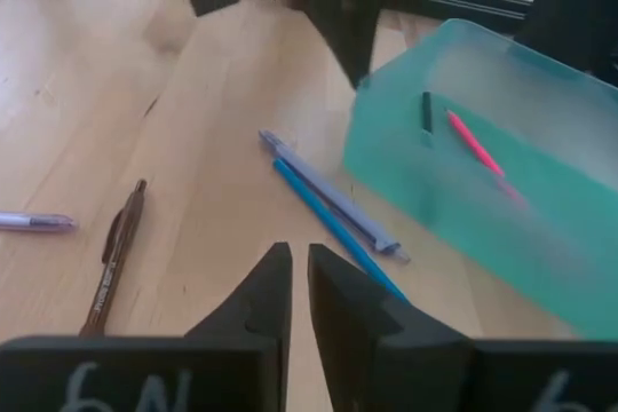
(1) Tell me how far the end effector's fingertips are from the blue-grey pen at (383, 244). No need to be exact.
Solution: Right now, the blue-grey pen at (383, 244) is 0.15 m from the gripper tips.
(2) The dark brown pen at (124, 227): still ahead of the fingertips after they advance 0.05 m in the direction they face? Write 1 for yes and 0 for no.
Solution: 1
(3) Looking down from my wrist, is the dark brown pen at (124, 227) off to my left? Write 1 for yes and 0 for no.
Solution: 1
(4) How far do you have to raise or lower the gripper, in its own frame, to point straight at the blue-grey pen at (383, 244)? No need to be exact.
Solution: For the arm to point straight at the blue-grey pen at (383, 244), its up/down shift in the end effector's frame is 0.05 m down.
